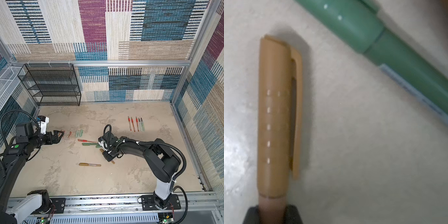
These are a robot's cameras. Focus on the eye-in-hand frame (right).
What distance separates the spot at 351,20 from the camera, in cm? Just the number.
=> 7.9
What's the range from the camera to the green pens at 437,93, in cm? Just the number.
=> 8.9
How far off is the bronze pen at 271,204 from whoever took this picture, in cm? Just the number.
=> 8.4
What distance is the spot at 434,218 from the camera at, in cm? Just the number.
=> 10.8
